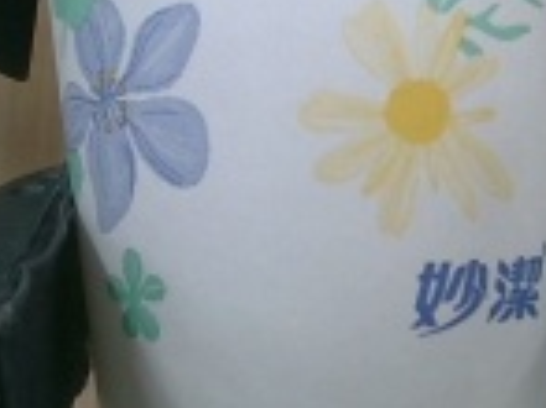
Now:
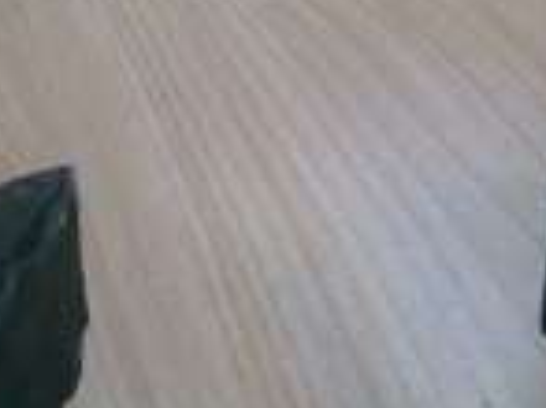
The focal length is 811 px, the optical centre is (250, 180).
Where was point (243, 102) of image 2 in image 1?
hidden
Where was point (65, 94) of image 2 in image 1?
hidden
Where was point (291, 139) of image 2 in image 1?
hidden
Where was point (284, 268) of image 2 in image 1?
out of view
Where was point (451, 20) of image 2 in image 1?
out of view
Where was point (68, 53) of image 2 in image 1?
hidden
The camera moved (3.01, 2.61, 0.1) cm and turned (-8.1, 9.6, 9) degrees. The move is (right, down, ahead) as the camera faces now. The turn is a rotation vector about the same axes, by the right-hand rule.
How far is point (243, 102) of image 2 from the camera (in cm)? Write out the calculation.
In image 1: hidden, so can't triangulate
Depth by eye ≈ 23.5 cm
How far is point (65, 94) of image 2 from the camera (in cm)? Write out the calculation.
In image 1: hidden, so can't triangulate
Depth by eye ≈ 25.1 cm
